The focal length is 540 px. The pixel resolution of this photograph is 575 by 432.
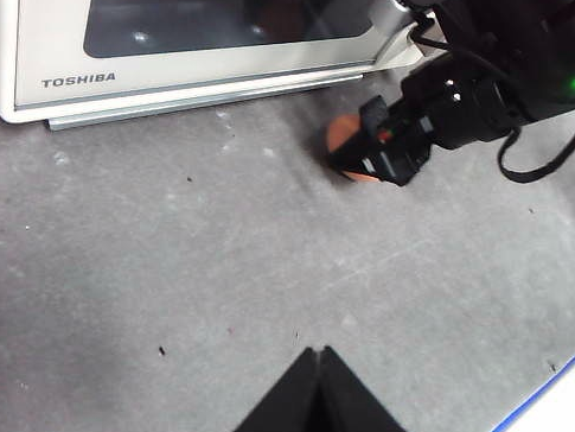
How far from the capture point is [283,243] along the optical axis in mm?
387

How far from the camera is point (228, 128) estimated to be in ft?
1.37

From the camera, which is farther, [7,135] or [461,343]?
[461,343]

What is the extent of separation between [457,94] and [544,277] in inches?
9.67

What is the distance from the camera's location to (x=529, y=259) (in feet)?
1.62

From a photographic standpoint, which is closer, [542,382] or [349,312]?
[349,312]

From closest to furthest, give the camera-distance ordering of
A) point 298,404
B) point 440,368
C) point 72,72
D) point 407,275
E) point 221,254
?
point 298,404
point 72,72
point 221,254
point 440,368
point 407,275

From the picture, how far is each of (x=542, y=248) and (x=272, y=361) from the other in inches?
12.39

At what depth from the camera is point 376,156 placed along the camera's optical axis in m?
0.38

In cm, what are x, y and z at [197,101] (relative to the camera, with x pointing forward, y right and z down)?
(39.3, -6.4, -8.2)

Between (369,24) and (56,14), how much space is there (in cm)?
24.2

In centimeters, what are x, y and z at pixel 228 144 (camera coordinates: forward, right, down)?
(41.1, -4.4, -5.4)

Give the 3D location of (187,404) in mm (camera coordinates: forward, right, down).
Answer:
(306, -56, 106)

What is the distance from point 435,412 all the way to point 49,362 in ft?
0.82

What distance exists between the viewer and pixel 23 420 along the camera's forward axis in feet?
0.89

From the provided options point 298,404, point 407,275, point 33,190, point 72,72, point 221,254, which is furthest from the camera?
point 407,275

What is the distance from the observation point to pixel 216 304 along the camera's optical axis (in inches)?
13.51

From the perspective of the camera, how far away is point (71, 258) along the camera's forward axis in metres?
0.32

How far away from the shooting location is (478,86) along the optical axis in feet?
1.05

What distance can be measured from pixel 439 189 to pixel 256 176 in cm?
18.2

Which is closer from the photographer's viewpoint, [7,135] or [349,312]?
[7,135]

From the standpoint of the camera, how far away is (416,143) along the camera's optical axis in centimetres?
37.4

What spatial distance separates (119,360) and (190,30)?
0.644 feet
